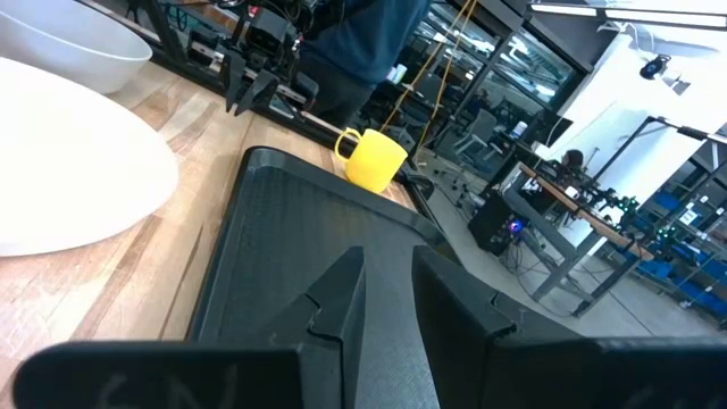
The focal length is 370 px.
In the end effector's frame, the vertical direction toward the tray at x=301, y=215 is down.
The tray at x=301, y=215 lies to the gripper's left.
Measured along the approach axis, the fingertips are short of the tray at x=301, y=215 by 336 millimetres.
